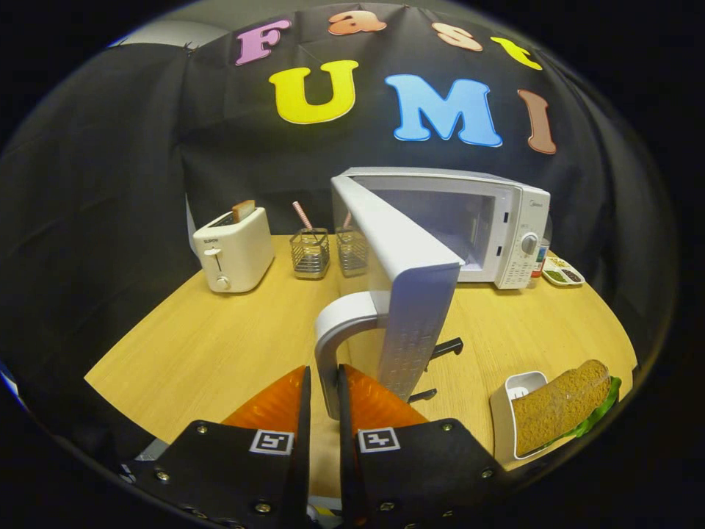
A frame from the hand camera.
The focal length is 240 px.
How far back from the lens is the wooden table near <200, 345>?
The wooden table near <200, 345> sits about 12.9 inches away.
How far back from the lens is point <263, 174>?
Point <263, 174> sits about 28.7 inches away.
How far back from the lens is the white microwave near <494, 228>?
The white microwave near <494, 228> sits about 15.4 inches away.
